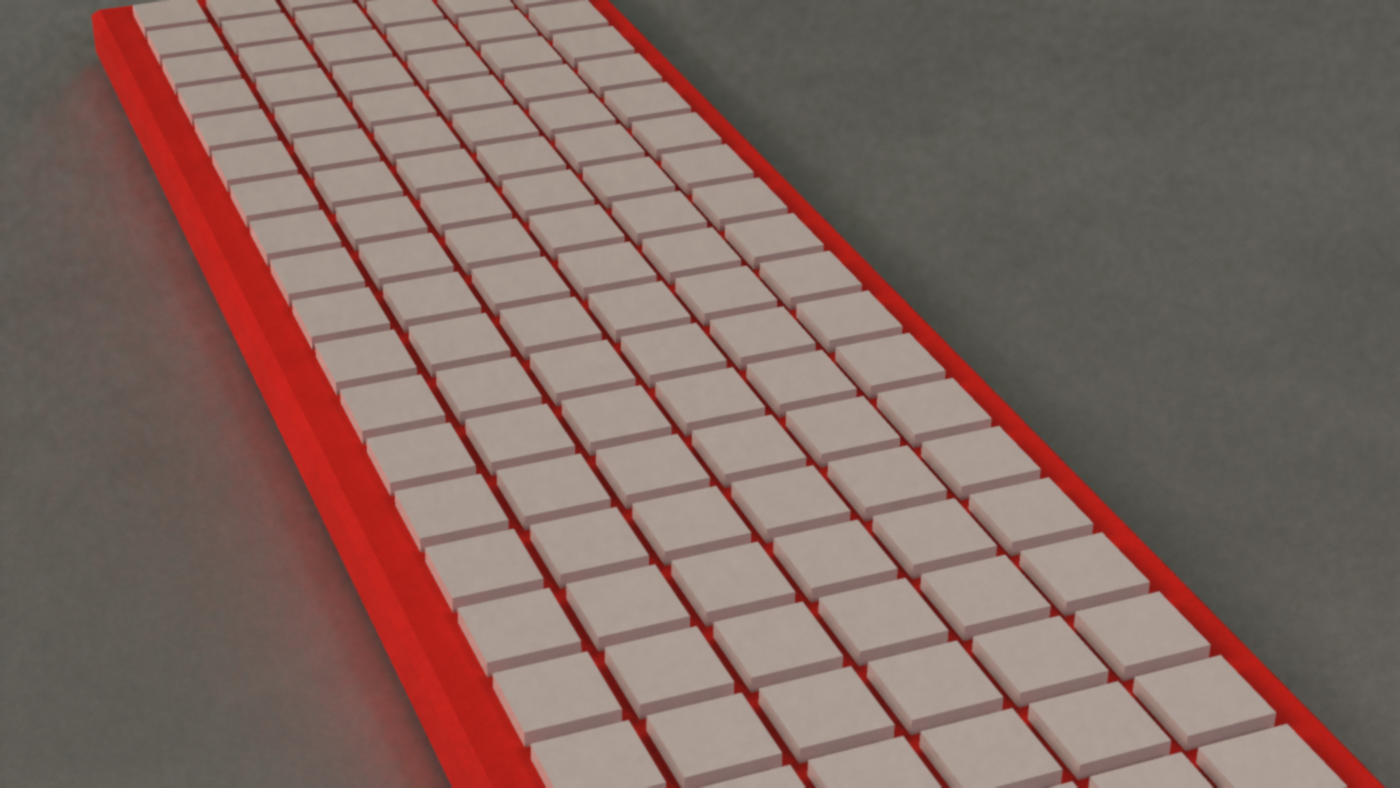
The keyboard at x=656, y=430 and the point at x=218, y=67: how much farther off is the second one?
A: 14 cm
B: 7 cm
A
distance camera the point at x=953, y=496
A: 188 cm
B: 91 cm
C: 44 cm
C
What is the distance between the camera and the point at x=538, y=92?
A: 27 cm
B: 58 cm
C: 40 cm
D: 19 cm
B
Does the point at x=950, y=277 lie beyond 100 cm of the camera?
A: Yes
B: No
B
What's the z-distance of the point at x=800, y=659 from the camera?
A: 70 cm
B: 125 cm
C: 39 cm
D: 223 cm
C
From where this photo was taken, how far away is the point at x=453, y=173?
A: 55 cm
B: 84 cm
A
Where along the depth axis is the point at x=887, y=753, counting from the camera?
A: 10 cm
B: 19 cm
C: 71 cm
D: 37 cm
D
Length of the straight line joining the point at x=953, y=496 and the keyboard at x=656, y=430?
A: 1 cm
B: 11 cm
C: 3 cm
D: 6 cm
D
